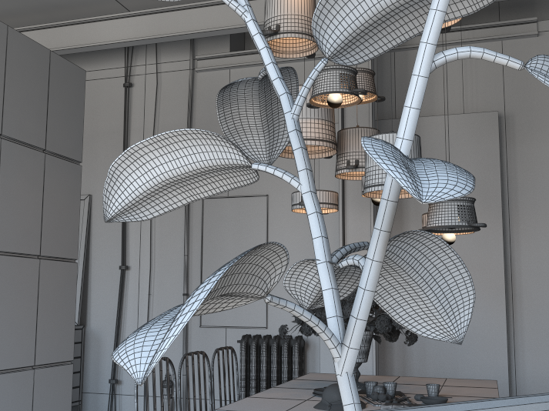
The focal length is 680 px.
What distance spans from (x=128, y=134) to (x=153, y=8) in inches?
55.7

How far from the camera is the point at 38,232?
16.9ft

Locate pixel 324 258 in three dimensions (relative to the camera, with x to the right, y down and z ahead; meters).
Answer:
(0.03, 0.03, 0.41)

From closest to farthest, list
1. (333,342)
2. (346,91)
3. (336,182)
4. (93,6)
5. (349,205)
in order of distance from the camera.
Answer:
(333,342), (346,91), (349,205), (336,182), (93,6)

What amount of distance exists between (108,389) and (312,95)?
15.1ft

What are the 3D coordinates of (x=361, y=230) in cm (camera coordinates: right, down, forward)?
(75, 22, 594)

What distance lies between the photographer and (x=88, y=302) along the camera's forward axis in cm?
734

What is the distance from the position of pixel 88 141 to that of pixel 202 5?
81.7 inches

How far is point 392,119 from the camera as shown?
21.2 ft

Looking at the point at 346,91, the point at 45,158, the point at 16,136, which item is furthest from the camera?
the point at 45,158

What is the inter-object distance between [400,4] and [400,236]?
0.16 m

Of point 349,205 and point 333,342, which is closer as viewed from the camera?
point 333,342

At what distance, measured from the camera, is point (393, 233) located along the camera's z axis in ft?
20.7

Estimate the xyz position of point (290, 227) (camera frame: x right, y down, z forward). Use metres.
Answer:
(0.16, 0.22, 6.78)

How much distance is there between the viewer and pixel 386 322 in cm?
379

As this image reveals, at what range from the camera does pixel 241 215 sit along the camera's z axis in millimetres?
6948

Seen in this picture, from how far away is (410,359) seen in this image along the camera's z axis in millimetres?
6110

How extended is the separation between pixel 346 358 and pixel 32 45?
5305 millimetres

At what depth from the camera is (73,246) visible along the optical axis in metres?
5.57

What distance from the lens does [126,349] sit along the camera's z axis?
257mm

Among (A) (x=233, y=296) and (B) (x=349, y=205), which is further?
(B) (x=349, y=205)

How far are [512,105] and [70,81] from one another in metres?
3.93

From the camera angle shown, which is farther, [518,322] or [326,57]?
[518,322]
